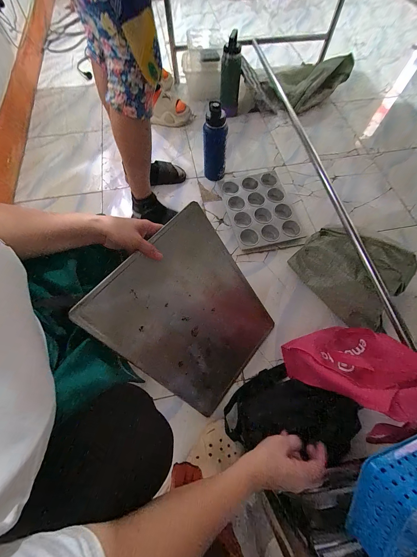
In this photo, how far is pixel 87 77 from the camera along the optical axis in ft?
4.14

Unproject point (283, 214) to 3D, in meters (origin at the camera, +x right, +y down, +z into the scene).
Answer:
(0.290, -0.247, 0.827)

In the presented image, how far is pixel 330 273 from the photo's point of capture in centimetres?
67.5

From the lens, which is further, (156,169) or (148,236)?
(156,169)

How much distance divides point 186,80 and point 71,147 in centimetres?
69.9

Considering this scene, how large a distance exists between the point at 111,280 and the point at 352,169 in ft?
3.79

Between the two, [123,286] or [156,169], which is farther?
[156,169]

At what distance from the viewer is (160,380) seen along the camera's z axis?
1.578ft

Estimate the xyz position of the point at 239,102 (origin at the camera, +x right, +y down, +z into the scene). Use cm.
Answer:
(17.1, -96.9, 118.6)

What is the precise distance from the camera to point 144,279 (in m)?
0.43

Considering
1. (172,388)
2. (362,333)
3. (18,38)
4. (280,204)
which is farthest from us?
(18,38)

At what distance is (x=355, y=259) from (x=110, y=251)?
0.66 m

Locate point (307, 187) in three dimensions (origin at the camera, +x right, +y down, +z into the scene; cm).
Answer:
(42.3, -38.7, 91.6)

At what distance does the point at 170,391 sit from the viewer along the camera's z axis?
500mm

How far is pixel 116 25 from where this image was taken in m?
0.39

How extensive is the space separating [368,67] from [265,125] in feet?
3.21

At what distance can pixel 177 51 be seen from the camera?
1.12 meters

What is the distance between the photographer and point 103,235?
1.244 feet

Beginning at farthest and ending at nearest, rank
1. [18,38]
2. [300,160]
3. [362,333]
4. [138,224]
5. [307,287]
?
1. [18,38]
2. [300,160]
3. [307,287]
4. [362,333]
5. [138,224]

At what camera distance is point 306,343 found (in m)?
0.60

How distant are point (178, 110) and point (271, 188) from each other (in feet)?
2.04

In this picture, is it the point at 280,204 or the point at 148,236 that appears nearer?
the point at 148,236

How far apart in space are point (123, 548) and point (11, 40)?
1.87 metres
